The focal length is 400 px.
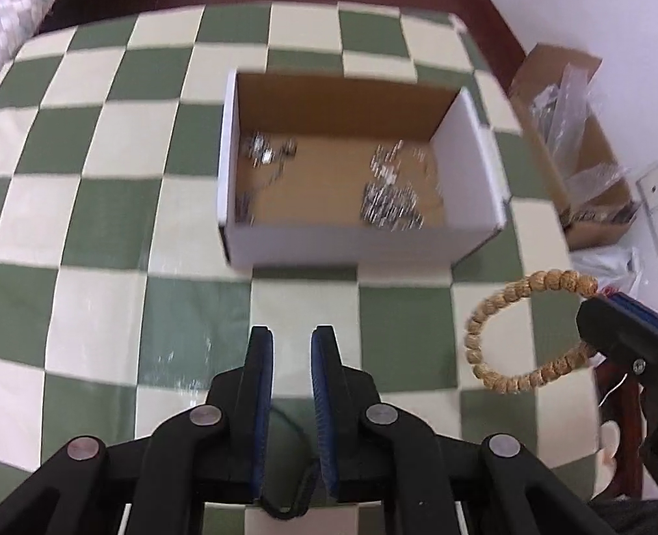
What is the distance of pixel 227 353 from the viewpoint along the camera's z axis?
0.857 feet

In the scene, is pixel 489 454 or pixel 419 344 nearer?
pixel 489 454

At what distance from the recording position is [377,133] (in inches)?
13.00

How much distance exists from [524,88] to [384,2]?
608mm

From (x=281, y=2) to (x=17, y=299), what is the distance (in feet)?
3.745

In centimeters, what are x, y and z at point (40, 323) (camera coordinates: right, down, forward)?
(-21.3, 4.7, 23.9)

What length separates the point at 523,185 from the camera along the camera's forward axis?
1.156 feet

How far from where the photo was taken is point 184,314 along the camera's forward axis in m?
0.264

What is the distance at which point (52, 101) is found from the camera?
0.973 ft

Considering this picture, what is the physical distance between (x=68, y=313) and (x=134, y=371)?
0.068 meters

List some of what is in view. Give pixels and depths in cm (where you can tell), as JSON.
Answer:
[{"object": "black wristband", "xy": [287, 505], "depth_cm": 23.5}, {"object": "open white cardboard box", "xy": [352, 247], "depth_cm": 26.0}, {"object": "checkered table", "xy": [92, 300], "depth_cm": 25.3}, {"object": "bracelet", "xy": [482, 345]}]

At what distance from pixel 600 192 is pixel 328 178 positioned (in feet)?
2.419

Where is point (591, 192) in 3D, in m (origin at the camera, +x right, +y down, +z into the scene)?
(0.596, -0.152, 0.746)

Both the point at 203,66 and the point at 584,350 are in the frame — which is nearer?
the point at 584,350

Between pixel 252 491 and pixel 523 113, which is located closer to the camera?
pixel 252 491

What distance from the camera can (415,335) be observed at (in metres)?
0.288

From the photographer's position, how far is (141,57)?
32.8 centimetres

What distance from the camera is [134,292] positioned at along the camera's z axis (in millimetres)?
261
